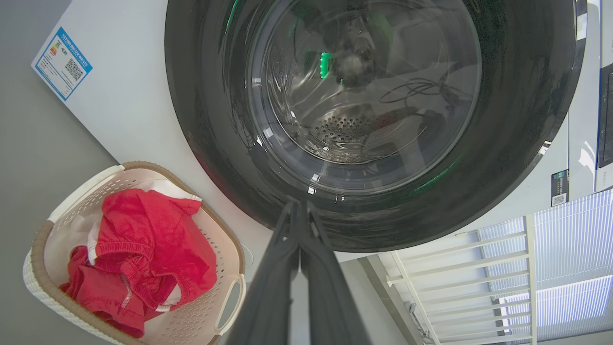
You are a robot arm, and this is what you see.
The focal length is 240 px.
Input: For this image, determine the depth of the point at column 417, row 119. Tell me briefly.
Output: Estimated at 31 cm.
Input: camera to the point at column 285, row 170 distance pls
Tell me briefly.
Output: Around 36 cm.
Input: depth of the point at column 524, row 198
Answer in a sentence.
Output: I'd say 33 cm.
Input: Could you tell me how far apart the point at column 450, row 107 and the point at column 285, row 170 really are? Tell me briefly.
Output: About 24 cm apart.
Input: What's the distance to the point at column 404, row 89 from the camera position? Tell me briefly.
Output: About 30 cm from the camera.
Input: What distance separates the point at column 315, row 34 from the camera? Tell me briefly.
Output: Close to 29 cm.
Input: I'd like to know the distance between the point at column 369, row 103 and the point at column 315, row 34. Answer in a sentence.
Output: That's roughly 11 cm.
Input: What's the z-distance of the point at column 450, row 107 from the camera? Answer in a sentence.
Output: I'd say 29 cm.
